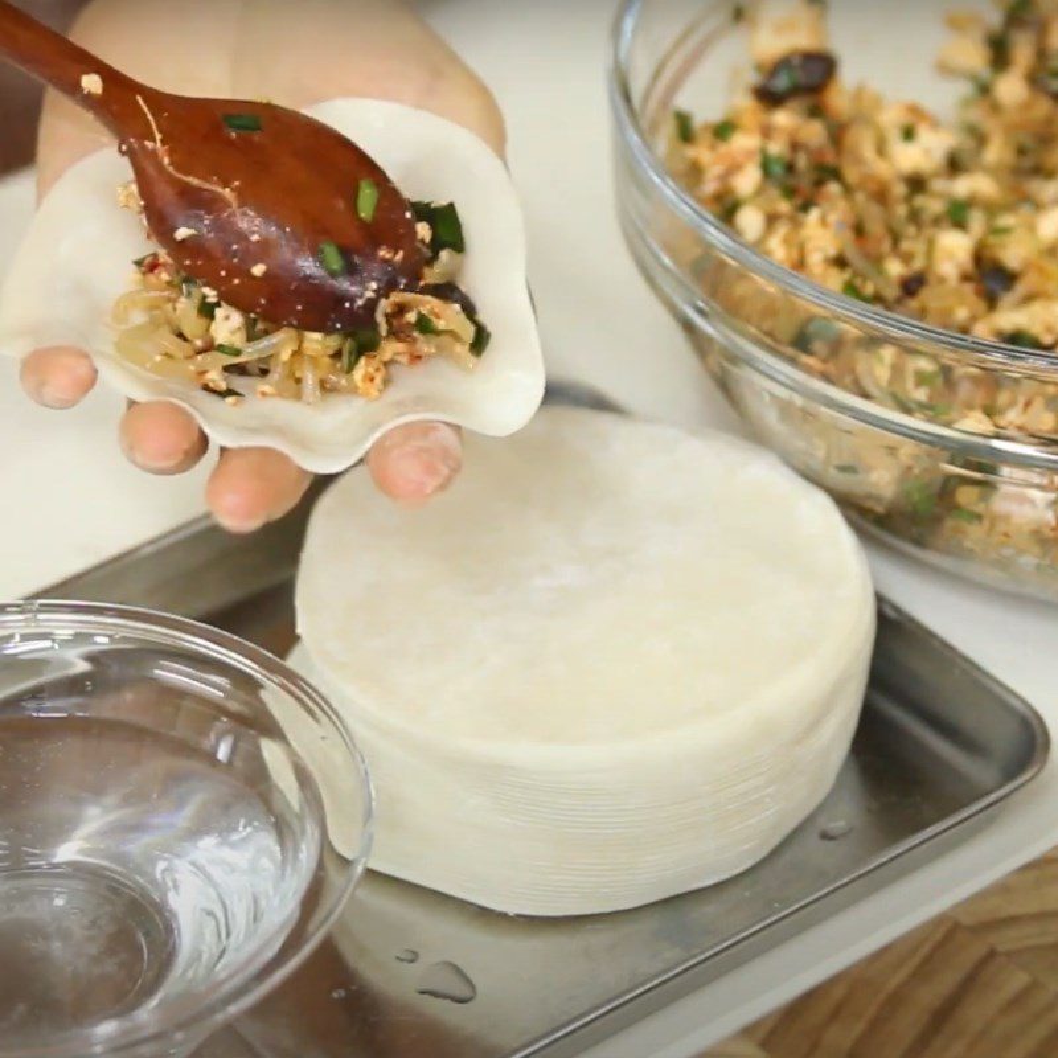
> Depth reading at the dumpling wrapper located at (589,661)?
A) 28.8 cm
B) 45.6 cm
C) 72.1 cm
B)
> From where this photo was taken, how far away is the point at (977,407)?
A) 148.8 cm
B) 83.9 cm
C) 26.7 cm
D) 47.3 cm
D)
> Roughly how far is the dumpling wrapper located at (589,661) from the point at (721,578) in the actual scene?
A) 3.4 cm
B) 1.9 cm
A)
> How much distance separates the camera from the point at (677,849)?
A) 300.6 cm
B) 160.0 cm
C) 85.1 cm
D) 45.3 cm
D)
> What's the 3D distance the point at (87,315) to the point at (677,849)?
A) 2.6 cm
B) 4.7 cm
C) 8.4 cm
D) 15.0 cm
D)
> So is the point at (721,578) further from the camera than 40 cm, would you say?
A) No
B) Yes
B)
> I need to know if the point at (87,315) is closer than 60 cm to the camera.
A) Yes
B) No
A)
